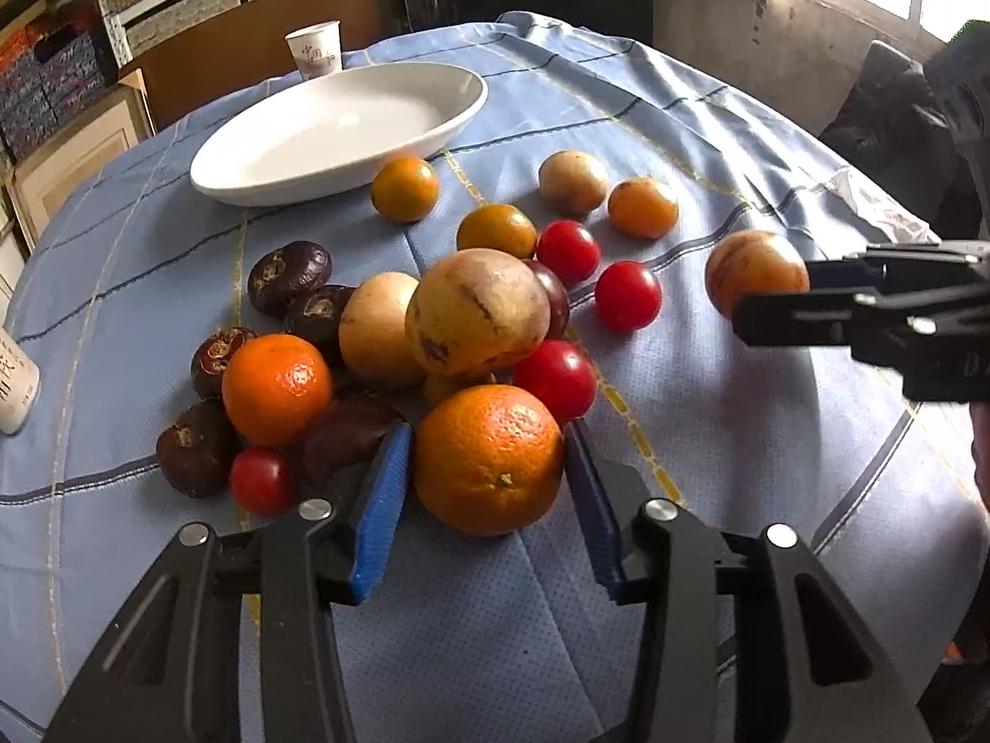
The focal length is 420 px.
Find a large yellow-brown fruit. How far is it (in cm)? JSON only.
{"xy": [478, 312], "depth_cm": 11.3}
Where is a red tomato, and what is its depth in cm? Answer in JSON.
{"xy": [555, 379], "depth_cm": 13.9}
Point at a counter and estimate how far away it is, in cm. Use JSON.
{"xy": [732, 445], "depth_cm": 13.8}
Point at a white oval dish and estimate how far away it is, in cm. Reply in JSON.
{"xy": [340, 134], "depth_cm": 32.7}
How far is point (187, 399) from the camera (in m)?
0.171
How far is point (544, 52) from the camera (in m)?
0.442
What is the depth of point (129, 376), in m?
0.180
